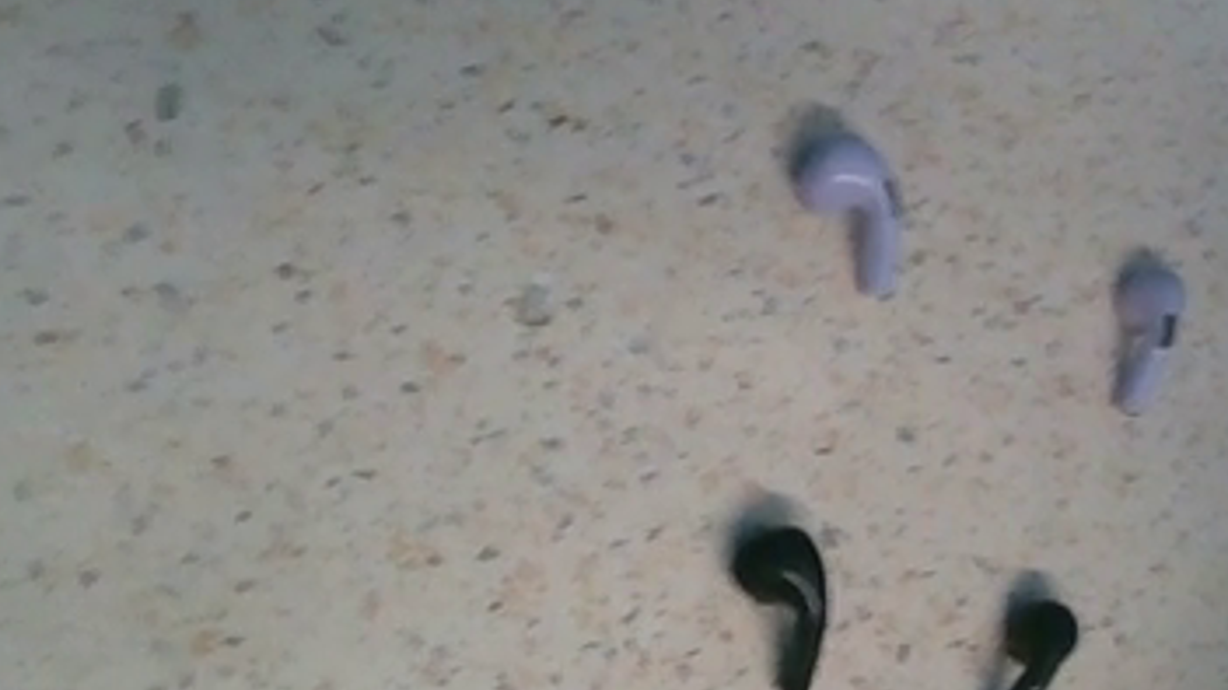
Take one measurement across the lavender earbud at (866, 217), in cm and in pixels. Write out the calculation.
Real size ≈ 2.9 cm
Opposite edges: (815, 140), (898, 265)
Size in pixels = √((898 − 815)² + (265 − 140)²) = 150 px
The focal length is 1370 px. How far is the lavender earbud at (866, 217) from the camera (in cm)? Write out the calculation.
Distance from the camera = focal length × real size ÷ size in pixels = 1370 × 2.9 ÷ 150 = 26.5 cm
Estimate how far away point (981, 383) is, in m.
0.281
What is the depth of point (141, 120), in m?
0.197
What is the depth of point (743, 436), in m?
0.249
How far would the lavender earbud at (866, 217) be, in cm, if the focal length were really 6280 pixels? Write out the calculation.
Distance from the camera = focal length × real size ÷ size in pixels = 6280 × 2.9 ÷ 150 = 121.4 cm
